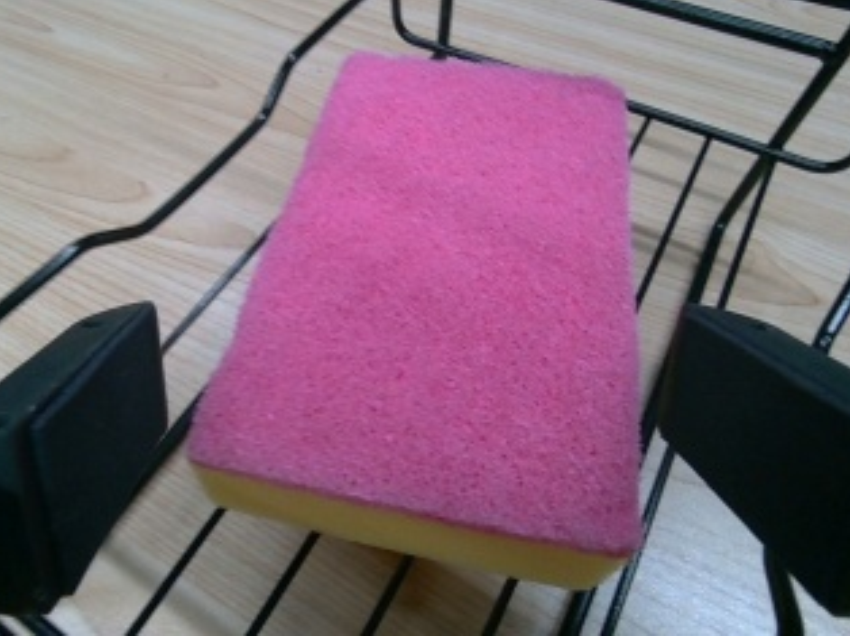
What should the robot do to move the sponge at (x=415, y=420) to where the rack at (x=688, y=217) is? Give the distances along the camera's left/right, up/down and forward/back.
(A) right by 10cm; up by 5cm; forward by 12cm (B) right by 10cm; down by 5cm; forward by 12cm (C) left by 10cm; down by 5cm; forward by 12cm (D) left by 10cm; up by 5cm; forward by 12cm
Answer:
(A)
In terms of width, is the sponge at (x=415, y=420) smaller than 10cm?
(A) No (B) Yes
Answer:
(B)
